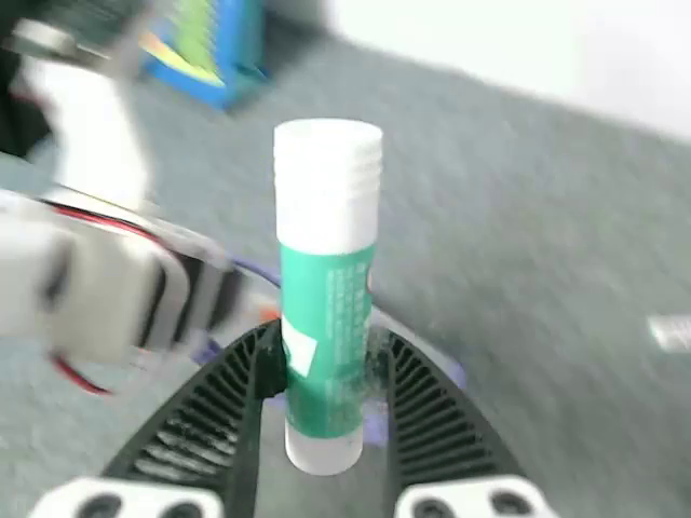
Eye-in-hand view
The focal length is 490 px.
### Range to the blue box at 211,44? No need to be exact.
I'd estimate 21 in.

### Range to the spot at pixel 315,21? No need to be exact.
I'd estimate 23 in.

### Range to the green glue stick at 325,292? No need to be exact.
I'd estimate 4 in.

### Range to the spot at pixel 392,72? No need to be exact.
I'd estimate 22 in.

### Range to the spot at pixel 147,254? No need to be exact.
I'd estimate 6 in.

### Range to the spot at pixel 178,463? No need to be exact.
I'd estimate 3 in.

